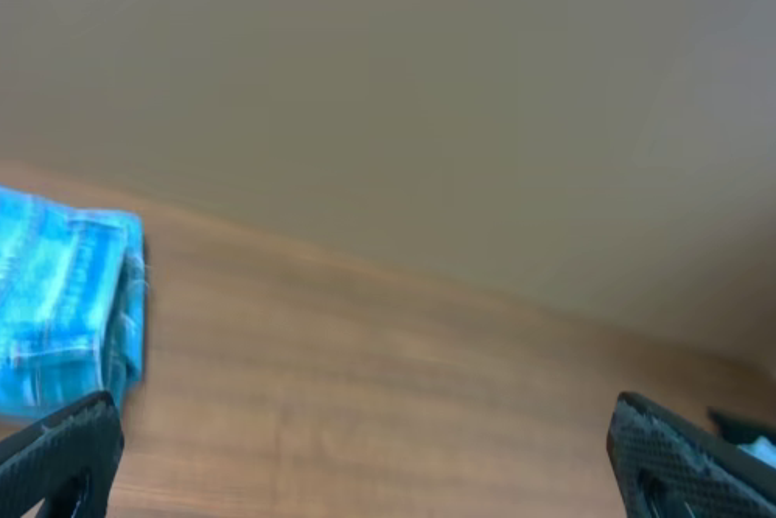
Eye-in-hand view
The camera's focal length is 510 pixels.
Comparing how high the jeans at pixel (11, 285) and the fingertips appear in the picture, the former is higher.
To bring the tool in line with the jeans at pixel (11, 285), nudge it left.
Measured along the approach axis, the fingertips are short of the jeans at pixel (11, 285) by 24.0 cm.
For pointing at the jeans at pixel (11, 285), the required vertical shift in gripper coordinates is down.
